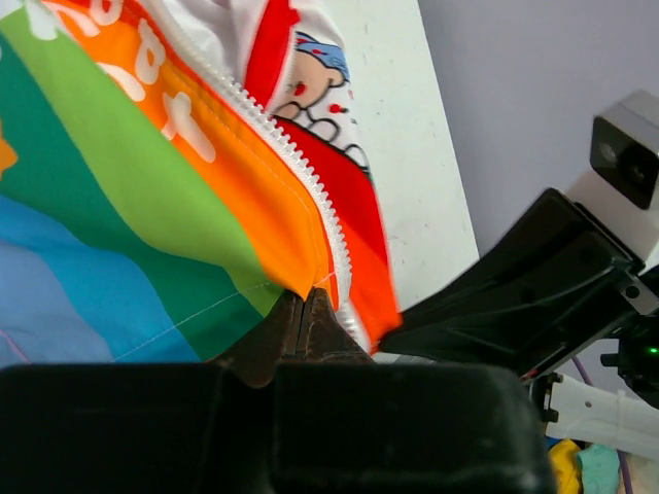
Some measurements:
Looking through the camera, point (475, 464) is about 3.0 cm away.
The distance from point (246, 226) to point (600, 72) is 64.6 cm.
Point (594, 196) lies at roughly 21.2 cm from the camera.
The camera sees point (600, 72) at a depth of 57.3 cm.
